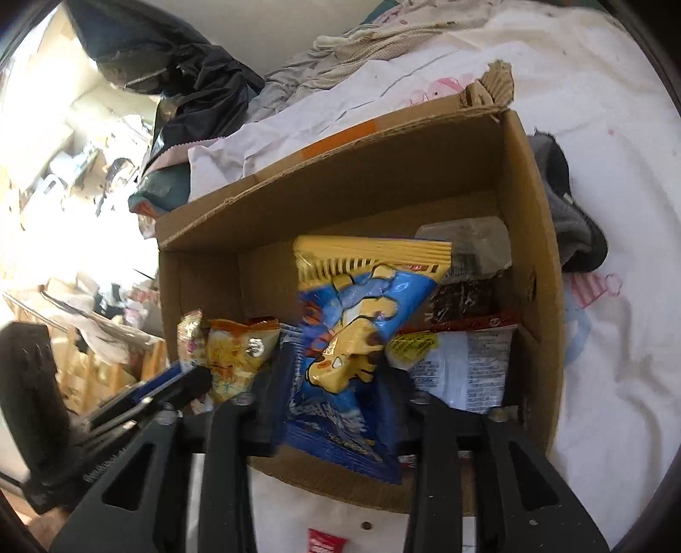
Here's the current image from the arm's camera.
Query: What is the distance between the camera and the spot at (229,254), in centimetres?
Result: 27.7 centimetres
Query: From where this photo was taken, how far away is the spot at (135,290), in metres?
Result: 1.806 metres
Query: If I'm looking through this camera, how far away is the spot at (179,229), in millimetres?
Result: 231 millimetres
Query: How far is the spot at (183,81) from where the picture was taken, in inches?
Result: 23.8 inches
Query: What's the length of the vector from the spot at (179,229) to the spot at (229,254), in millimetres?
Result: 65 millimetres
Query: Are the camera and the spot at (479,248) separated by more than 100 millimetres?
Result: Yes
